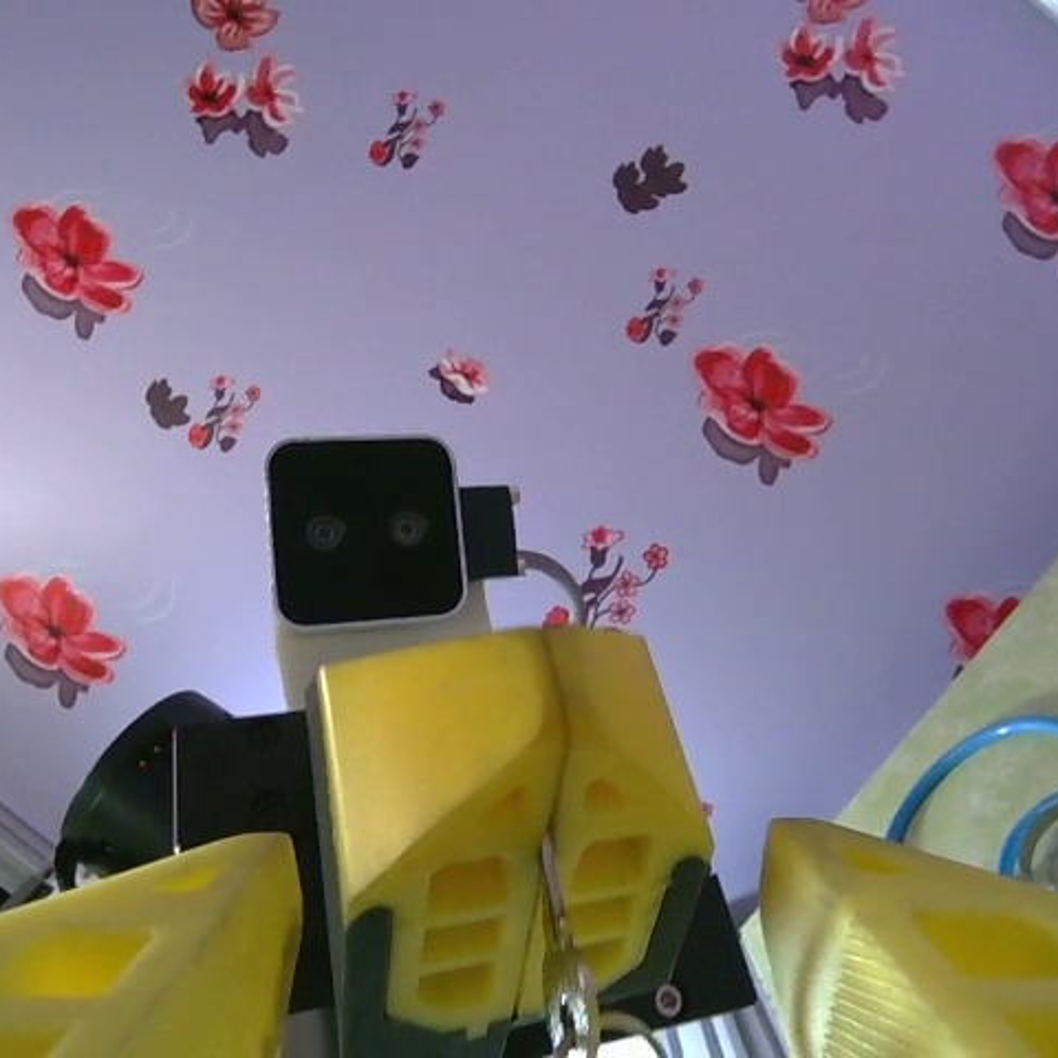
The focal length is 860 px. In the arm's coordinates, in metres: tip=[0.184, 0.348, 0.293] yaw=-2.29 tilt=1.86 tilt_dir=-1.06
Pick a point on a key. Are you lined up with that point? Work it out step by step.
Key: at (563, 970)
Going straight down, the gripper lands at: (529, 866)
Offset right in the picture ≈ -0.013 m (measured in the arm's xy plane; from this camera angle, the point appears right of the landing spot)
Offset up in the picture ≈ 0.021 m (measured in the arm's xy plane; from this camera angle, the point appears below the landing spot)
Picture right, in the arm's axes = (cos(yaw), sin(yaw)) = (cos(-2.29), sin(-2.29)) = (-0.659, -0.752)
Picture up, in the arm's axes = (-sin(yaw), cos(yaw)) = (0.752, -0.659)
Move = offset right × picture right + offset up × picture up = -0.013 × (-0.659, -0.752) + 0.021 × (0.752, -0.659) = (0.024, -0.004) m
Target = tip + move = (0.184, 0.348) + (0.024, -0.004) = (0.208, 0.344) m
Distance to move = √(0.024² + (-0.004)²) = 0.024 m
Lined up (within 0.02 m)? 0.024 ≥ 0.02, so no
